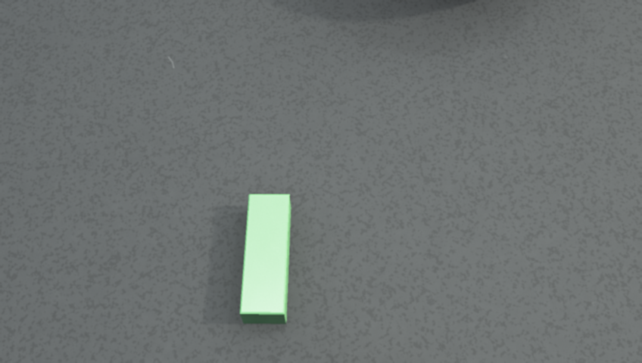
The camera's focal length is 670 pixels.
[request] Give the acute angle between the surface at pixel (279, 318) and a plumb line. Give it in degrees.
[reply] around 0 deg
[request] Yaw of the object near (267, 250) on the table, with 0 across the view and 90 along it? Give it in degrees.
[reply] around 89 deg
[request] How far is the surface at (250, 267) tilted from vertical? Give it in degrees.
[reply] around 90 deg
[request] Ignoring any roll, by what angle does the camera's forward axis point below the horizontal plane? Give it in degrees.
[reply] around 60 deg
